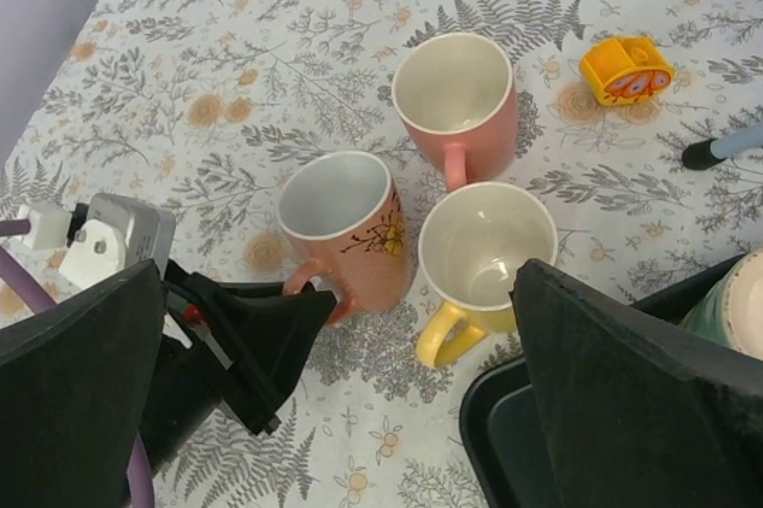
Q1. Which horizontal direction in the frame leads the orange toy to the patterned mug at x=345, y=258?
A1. Left.

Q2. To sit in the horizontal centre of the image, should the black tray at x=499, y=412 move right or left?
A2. Left.

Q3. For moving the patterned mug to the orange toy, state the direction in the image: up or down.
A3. Up.

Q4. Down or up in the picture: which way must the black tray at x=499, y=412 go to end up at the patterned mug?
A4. Up.

